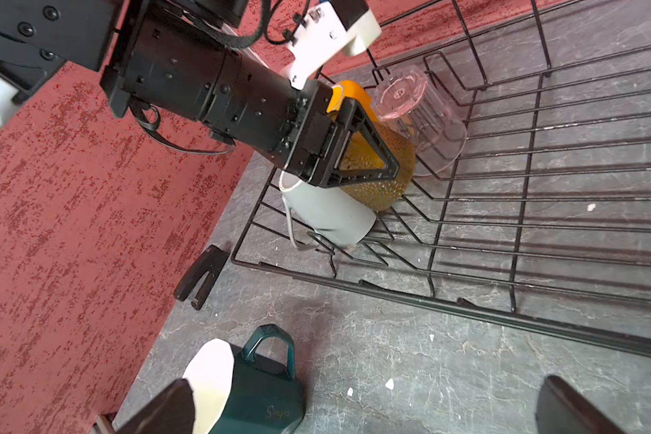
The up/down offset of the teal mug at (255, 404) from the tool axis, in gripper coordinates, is 218 millimeters down.
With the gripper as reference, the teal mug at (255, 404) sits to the left.
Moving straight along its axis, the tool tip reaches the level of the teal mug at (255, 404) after 151 millimeters.
